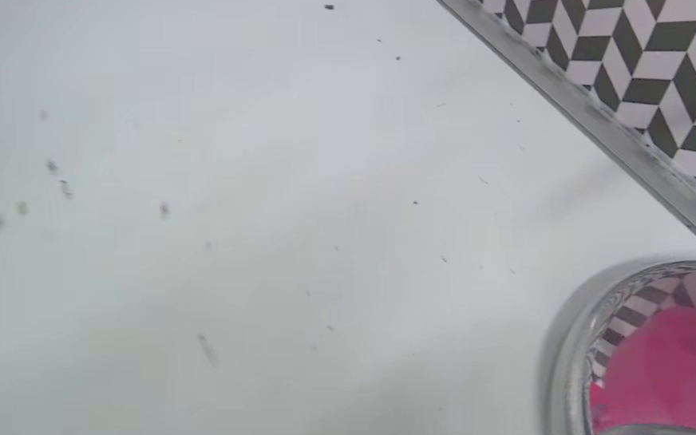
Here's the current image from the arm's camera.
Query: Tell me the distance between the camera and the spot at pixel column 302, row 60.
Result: Roughly 387 millimeters
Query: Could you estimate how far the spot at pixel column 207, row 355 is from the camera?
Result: Roughly 251 millimeters
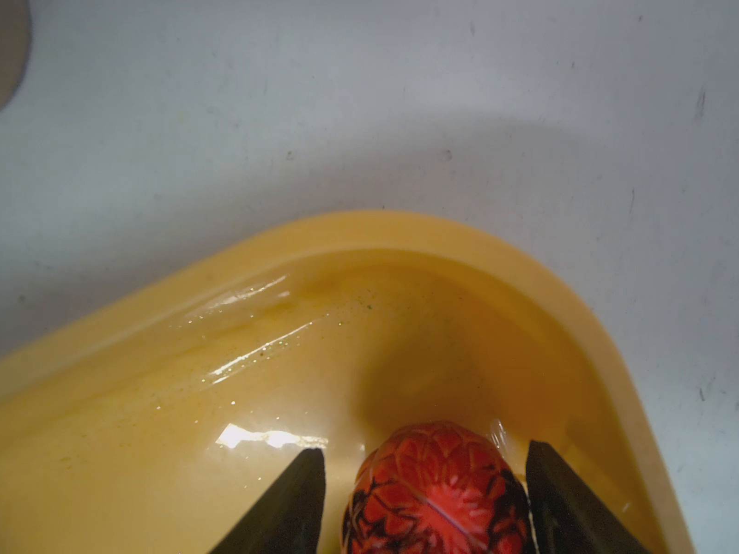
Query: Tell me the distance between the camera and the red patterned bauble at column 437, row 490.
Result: Roughly 71 millimeters
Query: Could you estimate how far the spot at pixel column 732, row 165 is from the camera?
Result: Roughly 112 millimeters
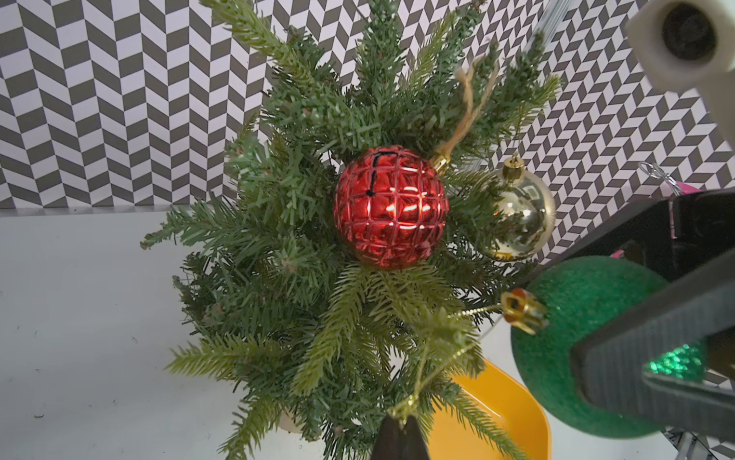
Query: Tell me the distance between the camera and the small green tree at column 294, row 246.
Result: Roughly 144 millimeters
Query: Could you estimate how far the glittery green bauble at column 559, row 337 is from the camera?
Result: Roughly 101 millimeters
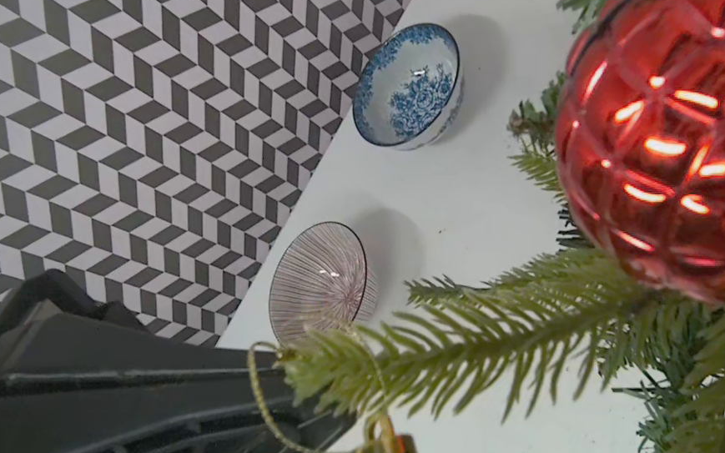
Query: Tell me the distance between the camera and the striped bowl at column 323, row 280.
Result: Roughly 574 millimeters
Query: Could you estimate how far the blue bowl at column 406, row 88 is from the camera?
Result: Roughly 612 millimeters
